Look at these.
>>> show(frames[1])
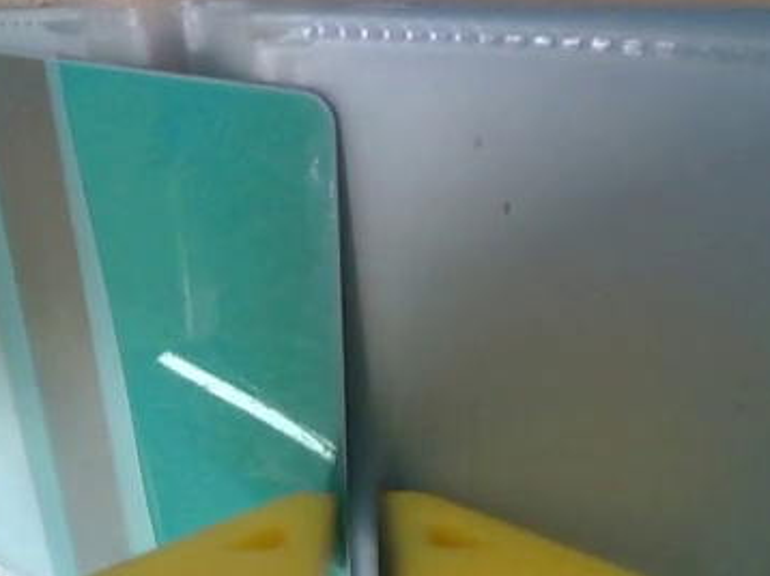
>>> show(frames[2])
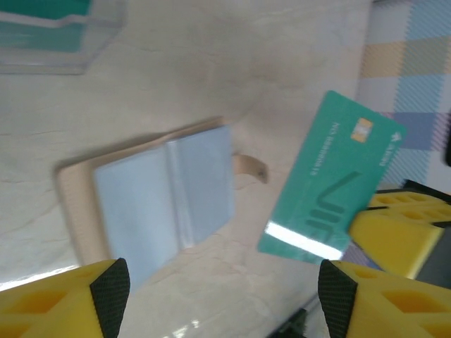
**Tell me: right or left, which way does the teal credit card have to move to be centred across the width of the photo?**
Left.

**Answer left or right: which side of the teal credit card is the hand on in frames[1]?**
Right.

